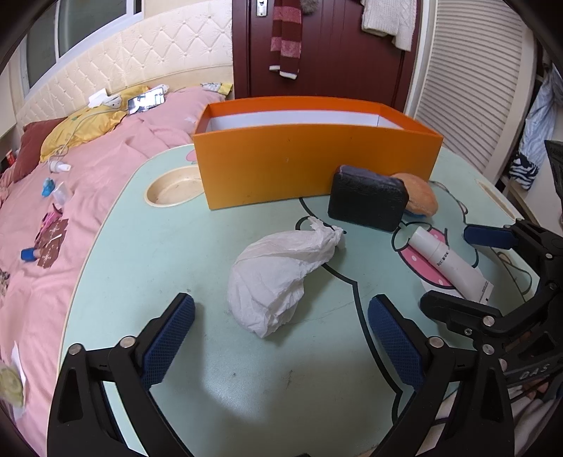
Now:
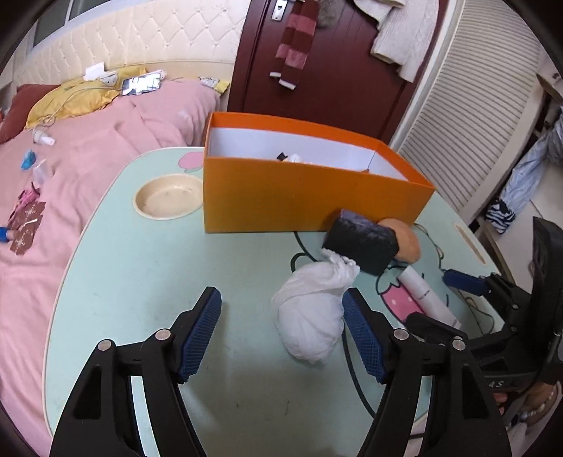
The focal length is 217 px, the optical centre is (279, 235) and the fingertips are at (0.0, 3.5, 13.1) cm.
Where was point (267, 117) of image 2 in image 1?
[262, 99]
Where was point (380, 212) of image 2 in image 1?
[388, 167]
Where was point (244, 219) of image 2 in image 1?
[245, 191]
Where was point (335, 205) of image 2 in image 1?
[336, 164]
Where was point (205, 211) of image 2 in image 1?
[205, 189]
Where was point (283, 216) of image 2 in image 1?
[283, 183]
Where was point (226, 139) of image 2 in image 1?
[223, 124]
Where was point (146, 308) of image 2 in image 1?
[150, 285]
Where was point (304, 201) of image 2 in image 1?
[300, 163]
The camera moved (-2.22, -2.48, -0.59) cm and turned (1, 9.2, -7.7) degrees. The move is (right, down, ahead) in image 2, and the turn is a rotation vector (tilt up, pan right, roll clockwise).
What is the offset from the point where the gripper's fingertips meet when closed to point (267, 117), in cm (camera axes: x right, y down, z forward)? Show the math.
Match in image 1: (262, 99)
Lens distortion: large, but it mostly cancels out here
Corrected for the turn = (262, 99) rotated by (-1, -9.2, 7.7) degrees = (245, 98)
Parallax in x = 245 - 267 = -22 px
Pixels from centre = 245 - 279 = -34 px
Depth = (focal length × move right - pixels from centre × move ahead) / parallax = (217 × (-2.22) - (-34) × (-0.59)) / (-22) = (-481.74 - 20.06) / (-22) = -501.8 / (-22) = 22.8 cm
Right of the camera ≈ -1.4 cm
Down from the camera ≈ -13.8 cm
From the fingertips = (right, down, depth) - fingertips = (-1.4, -13.8, 22.8) - (0.0, 3.5, 13.1) = (-1.4, -17.3, 9.7) cm
Between the fingers? no
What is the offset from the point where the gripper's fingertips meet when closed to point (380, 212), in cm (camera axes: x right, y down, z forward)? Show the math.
Match in image 1: (388, 167)
Lens distortion: too large to triangulate
Estimated depth ≈ 19.8 cm
Right of the camera ≈ 10.0 cm
Down from the camera ≈ -2.3 cm
From the fingertips = (right, down, depth) - fingertips = (10.0, -2.3, 19.8) - (0.0, 3.5, 13.1) = (10.0, -5.8, 6.7) cm
Between the fingers? no
